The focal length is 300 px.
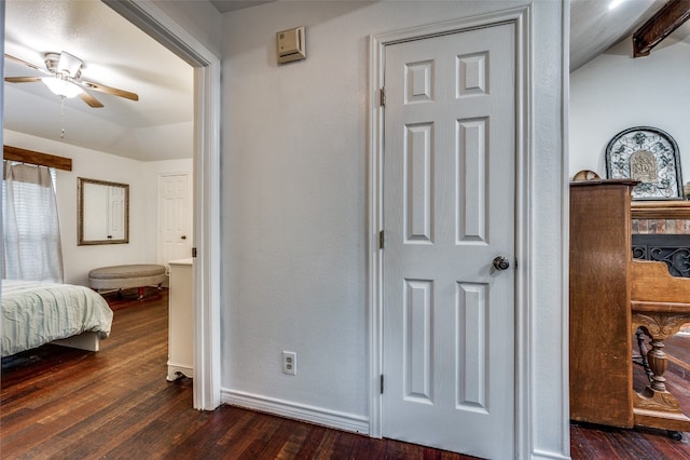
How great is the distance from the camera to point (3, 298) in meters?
2.22

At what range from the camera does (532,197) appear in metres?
1.36

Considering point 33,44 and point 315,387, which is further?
point 33,44

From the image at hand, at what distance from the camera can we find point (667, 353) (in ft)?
8.36

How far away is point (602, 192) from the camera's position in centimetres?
154

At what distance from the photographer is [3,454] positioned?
145cm

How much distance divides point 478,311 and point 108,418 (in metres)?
2.11

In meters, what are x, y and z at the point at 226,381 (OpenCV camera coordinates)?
(-0.73, 0.93, 1.87)

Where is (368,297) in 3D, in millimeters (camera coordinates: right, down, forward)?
(120, 350, 1575)

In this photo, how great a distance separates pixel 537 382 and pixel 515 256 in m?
0.58

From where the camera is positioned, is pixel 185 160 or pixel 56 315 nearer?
pixel 56 315

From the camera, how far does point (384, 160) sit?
5.09 feet

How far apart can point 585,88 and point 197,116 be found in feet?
13.8

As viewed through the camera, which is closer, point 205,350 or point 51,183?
point 205,350

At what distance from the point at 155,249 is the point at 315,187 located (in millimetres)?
4849

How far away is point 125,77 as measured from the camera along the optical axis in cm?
287

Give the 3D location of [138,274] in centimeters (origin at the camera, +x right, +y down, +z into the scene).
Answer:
(-303, 66, 445)

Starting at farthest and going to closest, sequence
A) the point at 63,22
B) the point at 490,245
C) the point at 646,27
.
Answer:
the point at 646,27 → the point at 63,22 → the point at 490,245

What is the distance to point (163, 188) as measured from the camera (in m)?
5.23

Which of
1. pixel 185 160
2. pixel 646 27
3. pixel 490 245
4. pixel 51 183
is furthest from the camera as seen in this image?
pixel 185 160

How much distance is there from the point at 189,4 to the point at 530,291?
2.22m

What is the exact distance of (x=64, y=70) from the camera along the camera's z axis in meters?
2.56

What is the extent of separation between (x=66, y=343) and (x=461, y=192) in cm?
353
